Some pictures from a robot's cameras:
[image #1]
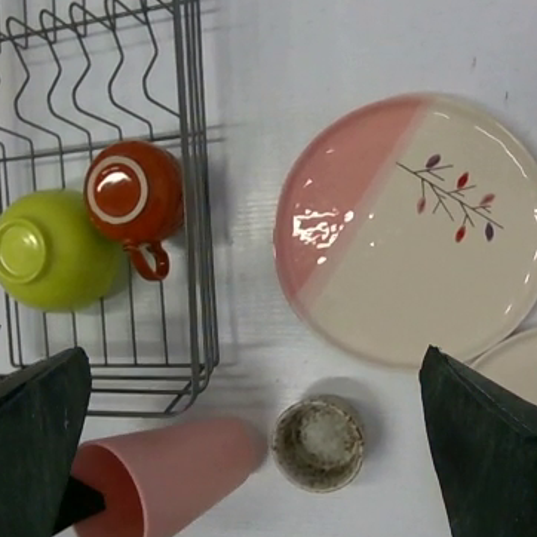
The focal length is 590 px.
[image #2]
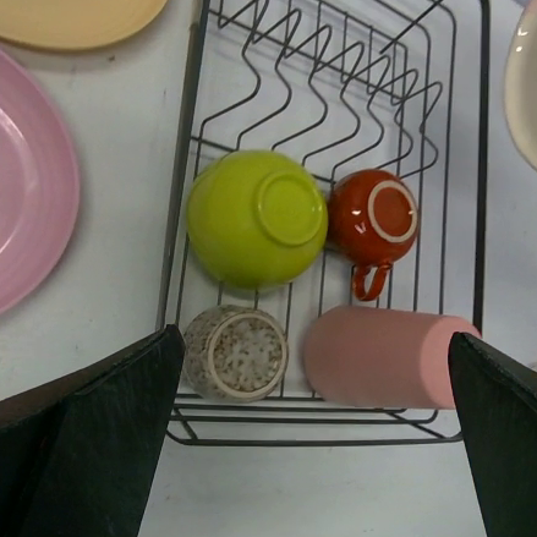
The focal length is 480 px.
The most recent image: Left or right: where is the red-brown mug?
right
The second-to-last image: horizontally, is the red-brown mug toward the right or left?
left
